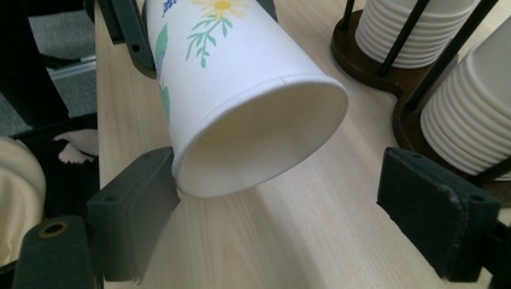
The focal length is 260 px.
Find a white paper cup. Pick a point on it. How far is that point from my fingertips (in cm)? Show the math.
Where the fingertips would meet: pixel (275, 159), depth ≈ 11.2 cm
White paper cup: pixel (254, 101), depth ≈ 6.7 cm
Ahead = object depth − fingertip depth = 6.7 − 11.2 = -4.5 cm
Right of the fingertips ≈ -0.9 cm
Down from the fingertips ≈ -1.7 cm
Straight-line distance = √(ahead² + right² + down²) = √((-4.5)² + (-0.9)² + (-1.7)²) = 4.9 cm
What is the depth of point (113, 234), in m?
0.054
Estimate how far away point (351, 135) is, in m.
0.195
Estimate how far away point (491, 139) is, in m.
0.139
